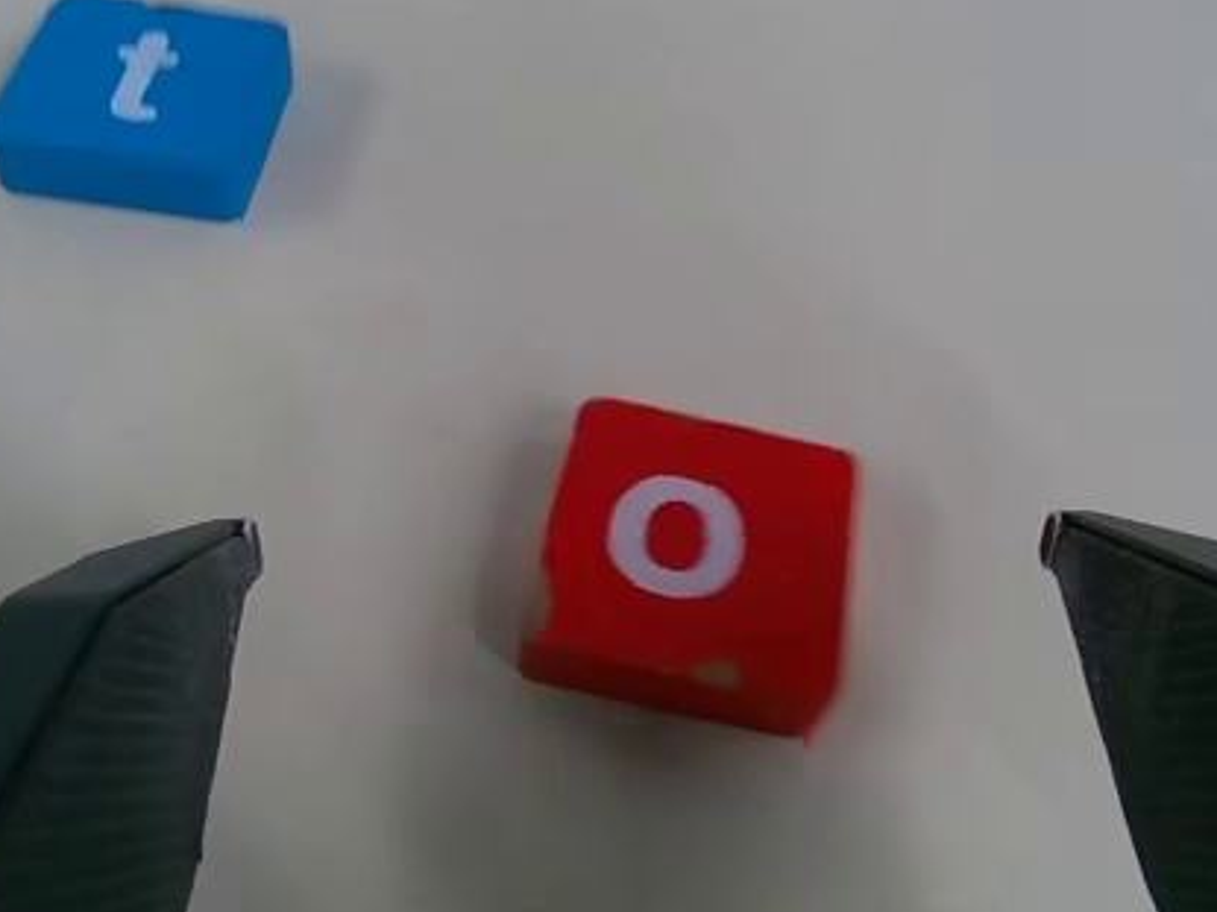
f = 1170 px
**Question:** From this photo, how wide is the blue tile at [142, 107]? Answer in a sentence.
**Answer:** Edge to edge, the blue tile at [142, 107] spans 0.036 metres.

